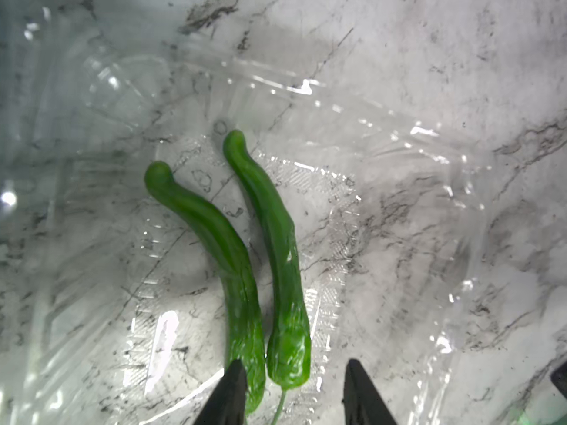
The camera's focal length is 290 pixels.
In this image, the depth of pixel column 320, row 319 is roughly 14.4 cm.
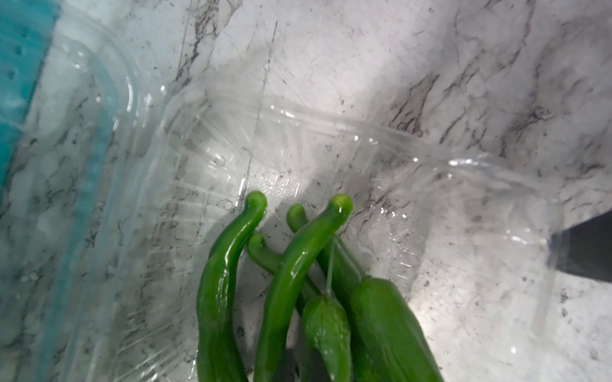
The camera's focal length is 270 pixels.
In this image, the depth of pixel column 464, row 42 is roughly 13.6 cm.
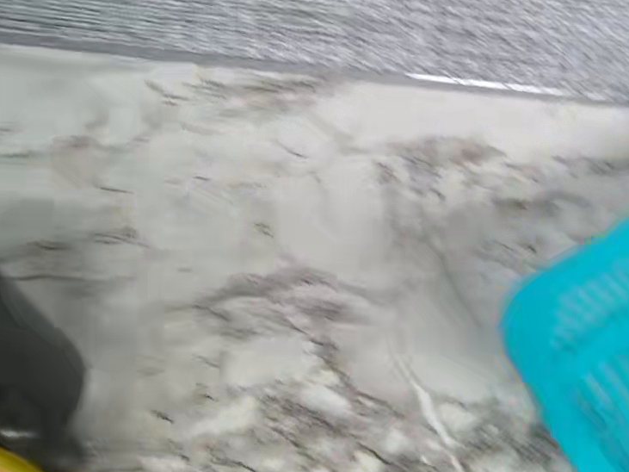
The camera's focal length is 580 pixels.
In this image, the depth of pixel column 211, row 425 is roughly 37.1 cm.
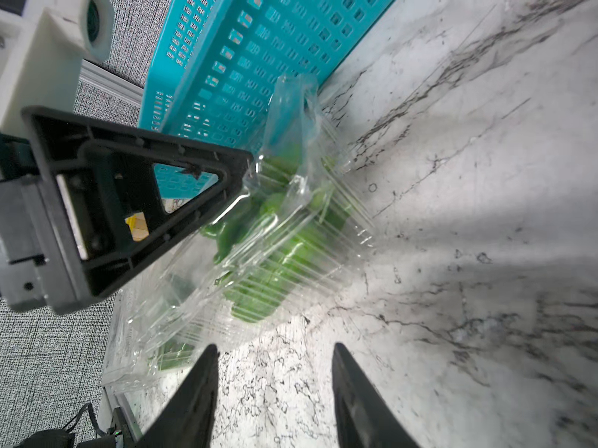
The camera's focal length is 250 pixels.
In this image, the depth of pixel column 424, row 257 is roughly 13.4 cm.
